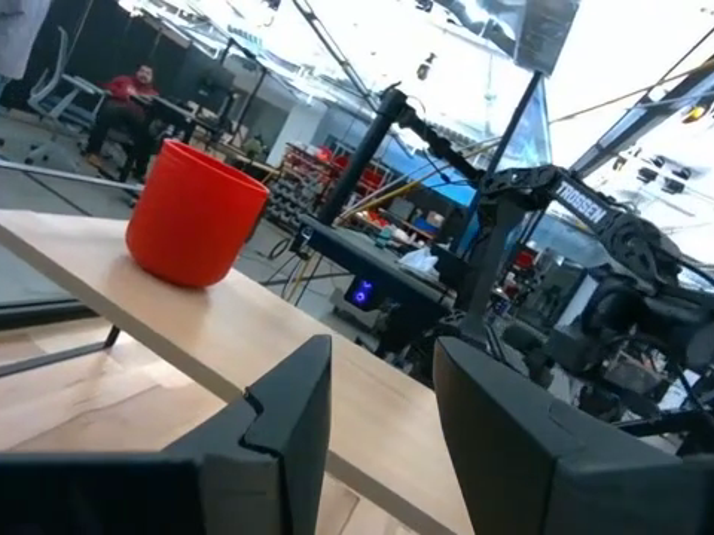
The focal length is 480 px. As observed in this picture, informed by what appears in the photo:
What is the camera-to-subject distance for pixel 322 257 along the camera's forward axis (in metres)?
1.285

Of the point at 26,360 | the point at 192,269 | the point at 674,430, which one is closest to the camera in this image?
the point at 192,269

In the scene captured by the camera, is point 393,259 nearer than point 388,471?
No

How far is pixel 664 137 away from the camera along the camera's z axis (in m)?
3.708

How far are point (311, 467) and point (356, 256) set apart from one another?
1.112 m

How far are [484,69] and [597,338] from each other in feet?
12.520

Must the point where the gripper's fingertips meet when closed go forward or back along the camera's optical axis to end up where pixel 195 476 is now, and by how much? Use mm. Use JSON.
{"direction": "back", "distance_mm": 75}

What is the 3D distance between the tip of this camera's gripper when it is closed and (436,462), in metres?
0.240

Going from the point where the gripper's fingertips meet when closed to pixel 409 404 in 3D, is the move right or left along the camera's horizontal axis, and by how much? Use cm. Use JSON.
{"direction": "right", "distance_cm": 3.5}

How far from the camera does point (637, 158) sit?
375.4cm

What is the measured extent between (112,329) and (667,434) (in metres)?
0.735

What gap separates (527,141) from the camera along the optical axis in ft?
4.043

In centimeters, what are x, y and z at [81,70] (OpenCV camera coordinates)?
(-217.8, -155.5, 371.4)

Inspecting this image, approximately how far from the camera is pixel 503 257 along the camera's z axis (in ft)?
2.490

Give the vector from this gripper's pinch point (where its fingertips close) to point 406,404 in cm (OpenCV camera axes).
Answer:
(3.3, 8.9, 27.2)

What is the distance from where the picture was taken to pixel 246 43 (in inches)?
162.94

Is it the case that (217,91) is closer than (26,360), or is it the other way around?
(26,360)

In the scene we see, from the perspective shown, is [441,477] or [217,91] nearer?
[441,477]

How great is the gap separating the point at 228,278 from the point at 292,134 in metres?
3.996

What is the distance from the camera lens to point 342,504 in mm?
464

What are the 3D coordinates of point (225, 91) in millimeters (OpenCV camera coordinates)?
(-1136, -1516, 4113)

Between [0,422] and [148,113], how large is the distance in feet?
12.241

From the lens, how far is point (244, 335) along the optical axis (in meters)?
0.340

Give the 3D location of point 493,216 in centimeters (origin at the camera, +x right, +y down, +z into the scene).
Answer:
(21.3, -8.1, 76.6)

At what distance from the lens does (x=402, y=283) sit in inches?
44.88

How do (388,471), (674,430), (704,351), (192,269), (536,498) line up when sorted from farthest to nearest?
(674,430) > (704,351) > (192,269) > (388,471) > (536,498)

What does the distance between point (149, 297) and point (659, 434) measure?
2.271 feet
